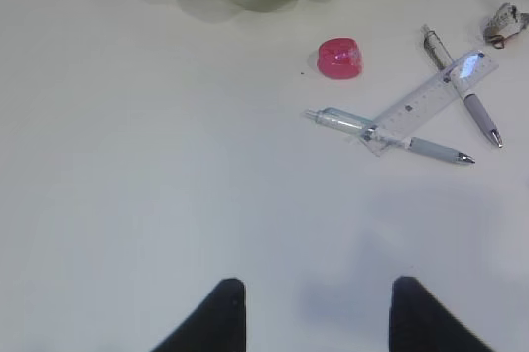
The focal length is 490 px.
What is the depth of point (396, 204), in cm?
39.2
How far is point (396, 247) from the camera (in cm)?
37.4
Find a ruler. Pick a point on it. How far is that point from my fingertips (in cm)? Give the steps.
Where the fingertips would meet: pixel (318, 312), depth ≈ 12.0 cm
Ruler: pixel (418, 106), depth ≈ 43.2 cm
Forward = object depth - fingertip depth = 43.2 - 12.0 = 31.2 cm
Right of the fingertips ≈ 9.4 cm
Down from the fingertips ≈ -10.0 cm
Straight-line distance = √(forward² + right² + down²) = √(31.2² + 9.4² + (-10.0)²) = 34.1 cm
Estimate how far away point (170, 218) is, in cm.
37.6
